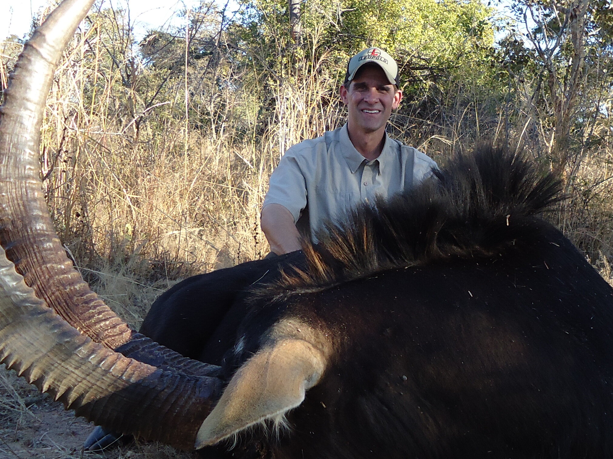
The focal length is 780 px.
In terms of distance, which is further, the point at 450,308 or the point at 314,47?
the point at 314,47

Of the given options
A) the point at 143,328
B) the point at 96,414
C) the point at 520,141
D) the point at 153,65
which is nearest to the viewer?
the point at 96,414

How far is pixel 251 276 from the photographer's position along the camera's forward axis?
3.54 meters

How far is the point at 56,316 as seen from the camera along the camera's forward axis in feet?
6.46

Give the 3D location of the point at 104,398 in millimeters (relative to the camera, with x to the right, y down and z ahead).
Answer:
(-472, 403, 1923)

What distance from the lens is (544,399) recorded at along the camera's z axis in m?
2.08

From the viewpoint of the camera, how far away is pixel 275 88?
770 centimetres

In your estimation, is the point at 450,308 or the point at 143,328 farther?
the point at 143,328

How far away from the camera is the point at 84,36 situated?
6.20m

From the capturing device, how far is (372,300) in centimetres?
210

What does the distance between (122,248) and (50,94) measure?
1.24 m

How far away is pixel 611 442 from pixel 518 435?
291 mm

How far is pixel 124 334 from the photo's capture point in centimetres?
214

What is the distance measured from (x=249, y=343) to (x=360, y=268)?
0.40 metres

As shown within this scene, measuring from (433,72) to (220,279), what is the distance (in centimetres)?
1122

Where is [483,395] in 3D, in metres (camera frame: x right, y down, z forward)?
(0.48, 0.45, 2.06)

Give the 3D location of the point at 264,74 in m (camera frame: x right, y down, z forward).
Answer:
(-0.53, -2.05, 10.36)

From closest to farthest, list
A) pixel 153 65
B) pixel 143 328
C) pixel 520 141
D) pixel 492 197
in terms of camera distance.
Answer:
pixel 492 197
pixel 143 328
pixel 520 141
pixel 153 65

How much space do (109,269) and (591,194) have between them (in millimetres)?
4111

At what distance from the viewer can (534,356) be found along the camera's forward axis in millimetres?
2120

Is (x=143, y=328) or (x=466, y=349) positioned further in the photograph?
(x=143, y=328)

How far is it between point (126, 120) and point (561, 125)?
371cm

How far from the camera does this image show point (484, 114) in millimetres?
9386
